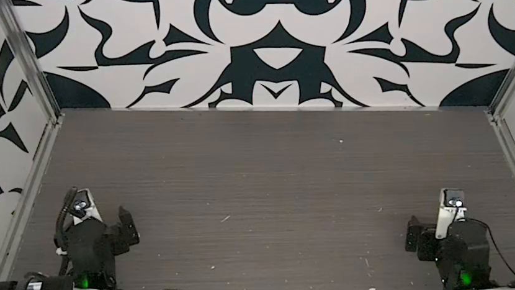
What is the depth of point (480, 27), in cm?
109.5
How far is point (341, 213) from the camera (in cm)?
103.2
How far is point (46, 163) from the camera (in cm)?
117.6
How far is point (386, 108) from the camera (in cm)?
127.3
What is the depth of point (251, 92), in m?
1.229
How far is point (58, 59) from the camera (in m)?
1.142
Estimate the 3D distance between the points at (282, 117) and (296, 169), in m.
0.180
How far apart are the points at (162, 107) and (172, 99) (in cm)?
4.3
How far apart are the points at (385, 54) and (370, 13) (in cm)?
12.9
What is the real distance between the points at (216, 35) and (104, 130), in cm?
40.4
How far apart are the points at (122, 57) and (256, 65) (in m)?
0.329
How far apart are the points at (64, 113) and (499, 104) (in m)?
1.152
